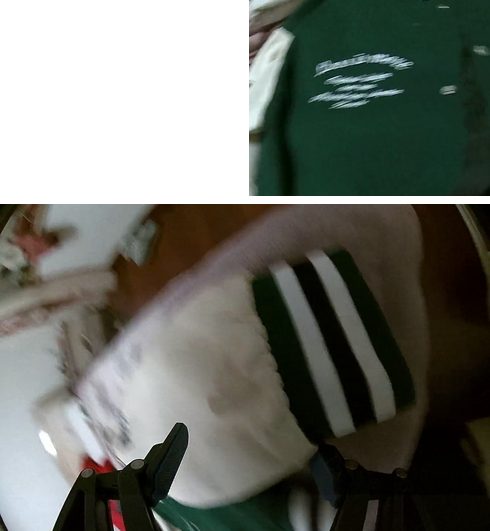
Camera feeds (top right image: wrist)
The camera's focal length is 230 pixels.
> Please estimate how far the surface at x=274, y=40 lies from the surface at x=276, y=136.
17.8cm
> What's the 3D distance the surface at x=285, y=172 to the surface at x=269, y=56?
20.3cm
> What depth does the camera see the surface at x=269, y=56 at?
34.3cm
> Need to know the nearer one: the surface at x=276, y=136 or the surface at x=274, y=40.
the surface at x=276, y=136
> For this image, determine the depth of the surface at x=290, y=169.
23.8cm
